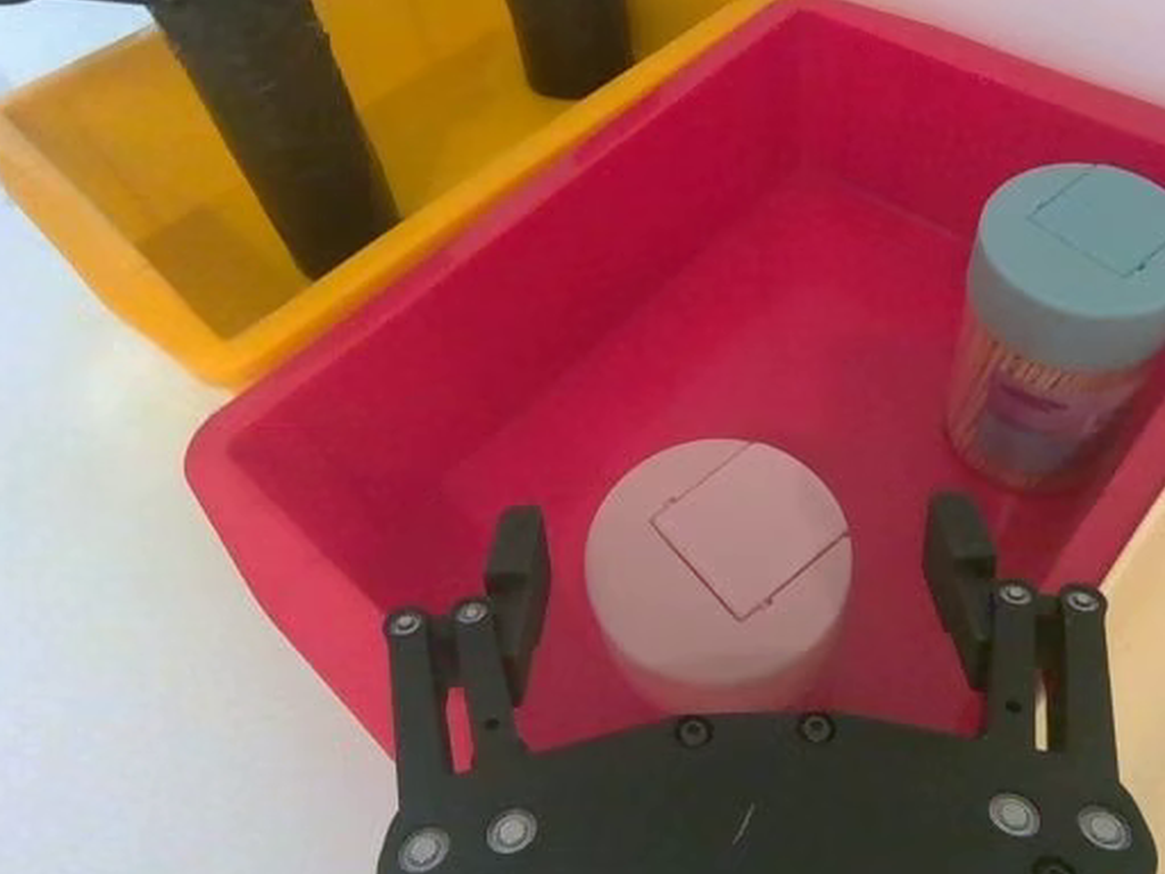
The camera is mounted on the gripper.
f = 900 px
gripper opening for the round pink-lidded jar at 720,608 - 4.9 cm
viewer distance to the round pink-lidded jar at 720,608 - 15.8 cm
